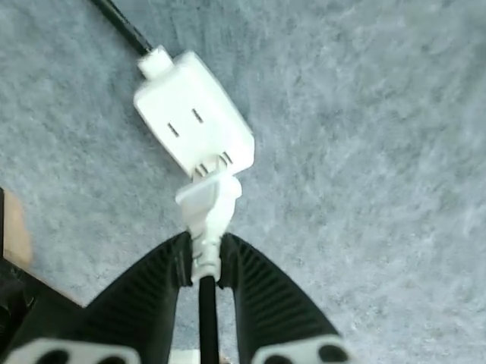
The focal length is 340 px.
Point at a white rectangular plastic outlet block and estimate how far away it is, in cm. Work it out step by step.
Position in the image: (183, 102)
Edge pixels: (158, 138), (226, 92)
Size in the image = sqrt((226 - 158)^2 + (138 - 92)^2) = 82 px
Real size: about 3.4 cm
Distance = focal length * real size / size in the image = 340 * 3.4 / 82 = 14.1 cm
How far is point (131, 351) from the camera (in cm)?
7.6
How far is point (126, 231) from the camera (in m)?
0.205
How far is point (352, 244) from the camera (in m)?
0.202
